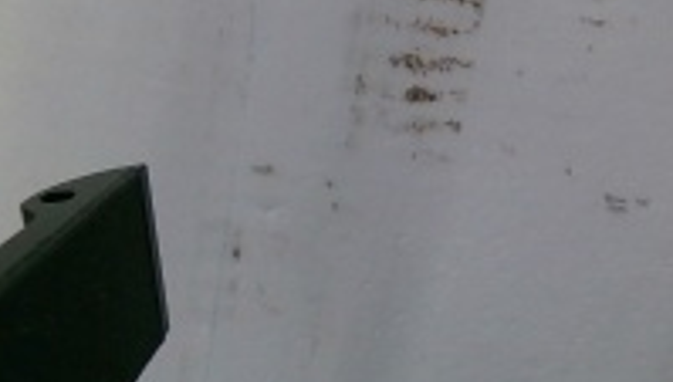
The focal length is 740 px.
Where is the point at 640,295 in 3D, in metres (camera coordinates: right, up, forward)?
(0.112, -0.039, 0.258)

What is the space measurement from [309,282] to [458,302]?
0.178ft

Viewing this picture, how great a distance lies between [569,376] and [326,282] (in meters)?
0.097

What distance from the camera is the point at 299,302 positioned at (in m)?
0.271

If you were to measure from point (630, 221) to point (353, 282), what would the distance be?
103 millimetres

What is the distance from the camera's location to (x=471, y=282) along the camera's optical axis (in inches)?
10.38

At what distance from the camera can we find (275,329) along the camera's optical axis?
274mm

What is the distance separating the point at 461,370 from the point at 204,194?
11.3cm

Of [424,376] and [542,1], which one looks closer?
[542,1]

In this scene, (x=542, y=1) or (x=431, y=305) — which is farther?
(x=431, y=305)

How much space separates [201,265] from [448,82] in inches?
4.31

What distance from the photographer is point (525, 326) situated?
264mm

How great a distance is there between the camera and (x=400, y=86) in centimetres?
25.6

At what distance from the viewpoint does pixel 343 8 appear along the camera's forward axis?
25.4cm

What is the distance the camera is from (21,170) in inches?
10.82

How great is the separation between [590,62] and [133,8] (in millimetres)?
159

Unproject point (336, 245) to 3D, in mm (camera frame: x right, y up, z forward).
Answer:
(1, -19, 267)

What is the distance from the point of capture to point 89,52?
266 mm

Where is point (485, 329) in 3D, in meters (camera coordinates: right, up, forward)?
(0.055, -0.051, 0.266)

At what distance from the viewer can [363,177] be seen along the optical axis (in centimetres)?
26.2

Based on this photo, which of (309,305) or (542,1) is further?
(309,305)
